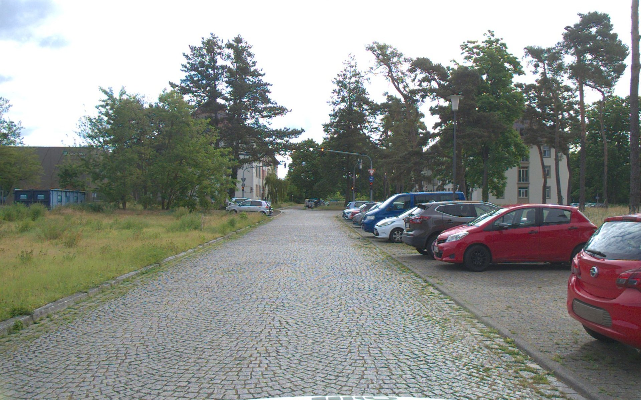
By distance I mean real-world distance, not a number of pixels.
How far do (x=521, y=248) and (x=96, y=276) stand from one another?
913 centimetres

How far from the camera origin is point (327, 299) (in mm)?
8444

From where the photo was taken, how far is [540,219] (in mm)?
12546

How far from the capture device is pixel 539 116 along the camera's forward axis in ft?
261

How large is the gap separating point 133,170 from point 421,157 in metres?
24.5

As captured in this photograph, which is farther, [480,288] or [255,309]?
[480,288]

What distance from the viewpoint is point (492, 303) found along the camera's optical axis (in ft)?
27.6

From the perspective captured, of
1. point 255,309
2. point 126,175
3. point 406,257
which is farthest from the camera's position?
point 126,175

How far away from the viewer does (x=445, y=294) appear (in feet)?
31.1

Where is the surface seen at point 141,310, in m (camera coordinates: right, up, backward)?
(-2.61, -1.54, -7.64)

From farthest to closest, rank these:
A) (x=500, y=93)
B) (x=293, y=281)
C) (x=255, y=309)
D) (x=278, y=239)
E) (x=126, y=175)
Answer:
(x=500, y=93)
(x=126, y=175)
(x=278, y=239)
(x=293, y=281)
(x=255, y=309)

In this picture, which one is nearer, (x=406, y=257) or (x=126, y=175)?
(x=406, y=257)

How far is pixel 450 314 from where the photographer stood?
7.79m

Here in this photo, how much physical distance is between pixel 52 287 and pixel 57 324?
1.74 meters

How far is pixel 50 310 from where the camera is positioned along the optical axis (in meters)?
7.62

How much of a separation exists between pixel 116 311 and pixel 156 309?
0.55 m

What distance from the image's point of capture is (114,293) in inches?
369

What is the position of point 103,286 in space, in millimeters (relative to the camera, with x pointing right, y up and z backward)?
(-4000, -1536, -9711)

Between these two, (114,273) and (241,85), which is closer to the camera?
(114,273)

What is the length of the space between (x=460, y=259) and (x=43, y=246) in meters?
13.1

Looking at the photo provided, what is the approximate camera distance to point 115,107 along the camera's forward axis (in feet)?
146

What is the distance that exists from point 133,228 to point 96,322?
15.7 m

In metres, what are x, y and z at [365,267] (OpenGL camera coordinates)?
(0.94, -1.58, -12.57)
